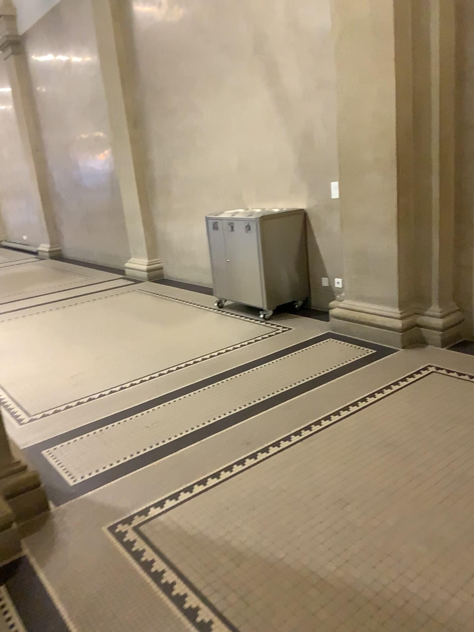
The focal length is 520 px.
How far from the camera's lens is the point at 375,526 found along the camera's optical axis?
2.13 meters

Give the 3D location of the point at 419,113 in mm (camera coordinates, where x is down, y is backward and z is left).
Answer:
(-1400, -3756, -1316)

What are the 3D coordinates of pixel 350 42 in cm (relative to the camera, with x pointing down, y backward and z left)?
(-194, -382, -83)

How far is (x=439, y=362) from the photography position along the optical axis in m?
3.66

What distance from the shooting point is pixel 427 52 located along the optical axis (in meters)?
3.65

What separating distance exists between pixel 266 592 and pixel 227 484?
2.33 feet

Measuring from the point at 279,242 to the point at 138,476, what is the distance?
9.35ft

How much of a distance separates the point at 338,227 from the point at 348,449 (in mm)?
2244

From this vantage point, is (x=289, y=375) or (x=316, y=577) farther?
(x=289, y=375)

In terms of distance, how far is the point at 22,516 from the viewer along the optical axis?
2.30 m

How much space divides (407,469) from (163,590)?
1.25 meters

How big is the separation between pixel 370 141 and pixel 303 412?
83.8 inches

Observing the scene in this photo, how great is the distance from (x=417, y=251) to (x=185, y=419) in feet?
7.11

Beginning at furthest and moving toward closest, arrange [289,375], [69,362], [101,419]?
[69,362] > [289,375] > [101,419]

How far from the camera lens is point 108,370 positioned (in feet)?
13.7

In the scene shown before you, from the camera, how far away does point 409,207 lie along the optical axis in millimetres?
3910

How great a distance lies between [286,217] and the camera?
4.91 m

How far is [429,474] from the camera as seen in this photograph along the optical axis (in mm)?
2422

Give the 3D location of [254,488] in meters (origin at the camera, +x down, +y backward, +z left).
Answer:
(0.85, -2.47, -0.09)

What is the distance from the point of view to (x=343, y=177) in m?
4.23

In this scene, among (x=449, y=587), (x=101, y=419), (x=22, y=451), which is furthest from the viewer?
(x=101, y=419)

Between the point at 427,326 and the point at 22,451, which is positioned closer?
the point at 22,451

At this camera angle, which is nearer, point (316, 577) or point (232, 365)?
point (316, 577)
